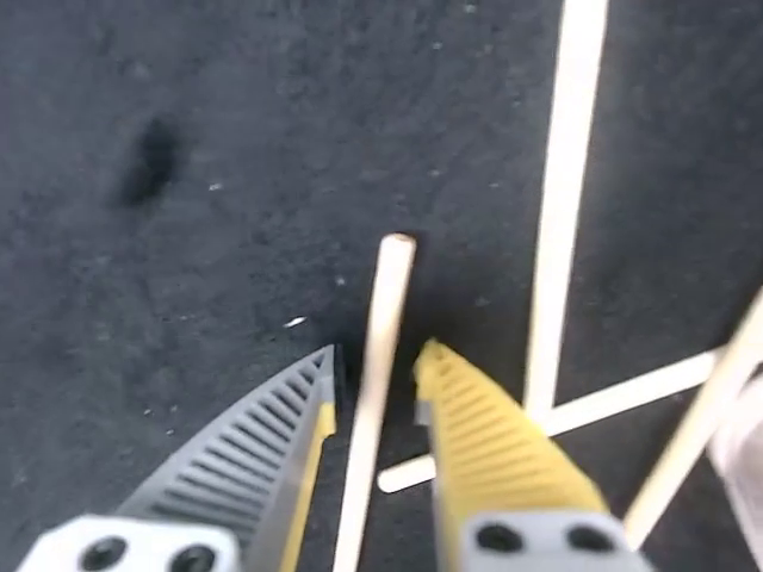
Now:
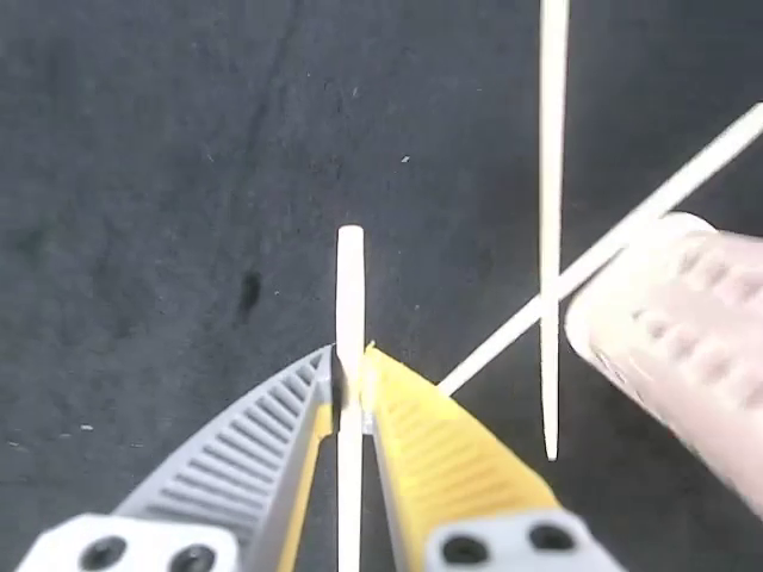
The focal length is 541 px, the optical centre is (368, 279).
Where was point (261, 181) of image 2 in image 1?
out of view
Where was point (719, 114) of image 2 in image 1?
out of view
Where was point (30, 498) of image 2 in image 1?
out of view
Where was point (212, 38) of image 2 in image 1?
out of view
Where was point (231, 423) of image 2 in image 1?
on the gripper
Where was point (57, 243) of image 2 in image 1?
out of view
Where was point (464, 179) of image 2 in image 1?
[716, 71]
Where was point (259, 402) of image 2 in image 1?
on the gripper
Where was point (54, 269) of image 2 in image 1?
out of view
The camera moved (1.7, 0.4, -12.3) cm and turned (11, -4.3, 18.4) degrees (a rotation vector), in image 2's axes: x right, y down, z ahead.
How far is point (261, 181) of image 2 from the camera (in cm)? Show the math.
Match in image 1: out of view, so can't triangulate
Estimated depth ≈ 21.7 cm
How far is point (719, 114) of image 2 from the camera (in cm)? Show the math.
Match in image 1: out of view, so can't triangulate
Estimated depth ≈ 21.8 cm
